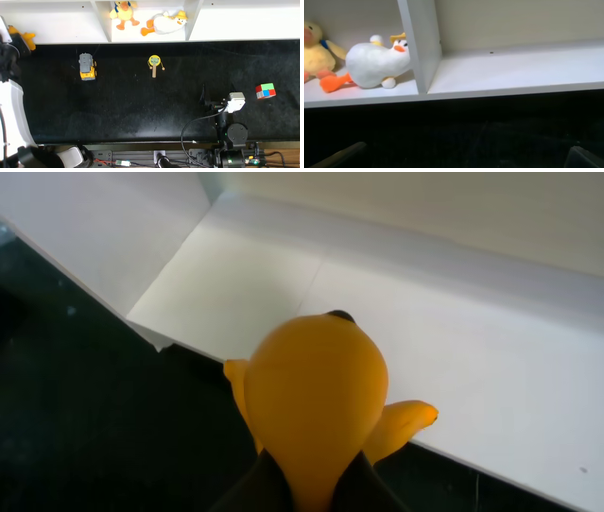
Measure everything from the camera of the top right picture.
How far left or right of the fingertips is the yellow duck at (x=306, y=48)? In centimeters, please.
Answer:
That's 32.3 centimeters left.
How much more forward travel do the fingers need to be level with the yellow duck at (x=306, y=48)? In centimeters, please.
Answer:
30.5 centimeters forward.
